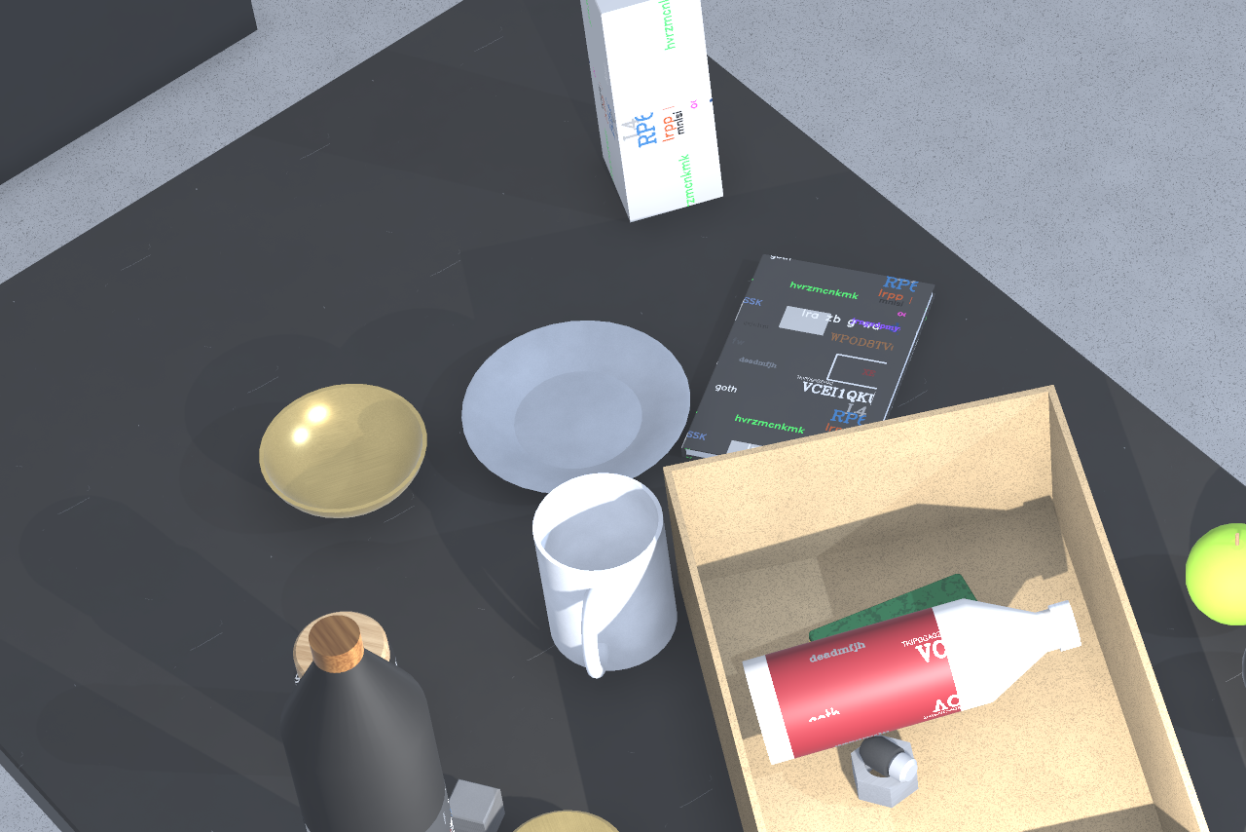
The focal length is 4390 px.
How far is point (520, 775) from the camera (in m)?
2.838
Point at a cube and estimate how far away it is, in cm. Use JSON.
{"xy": [476, 807], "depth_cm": 278.9}
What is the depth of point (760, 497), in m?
2.873
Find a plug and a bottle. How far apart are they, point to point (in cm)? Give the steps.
Plug: at (888, 759), depth ~ 276.7 cm
Bottle: at (361, 740), depth ~ 255.1 cm
Offset across the image ~ 32.0 cm
Depth offset = 276.7 - 255.1 = 21.6 cm
Distance = sqrt(offset across the image**2 + depth offset**2) = sqrt(32.0**2 + 21.6**2) = 38.6 cm
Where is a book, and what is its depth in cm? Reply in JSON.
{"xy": [808, 356], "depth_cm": 303.8}
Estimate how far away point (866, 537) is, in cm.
292.4
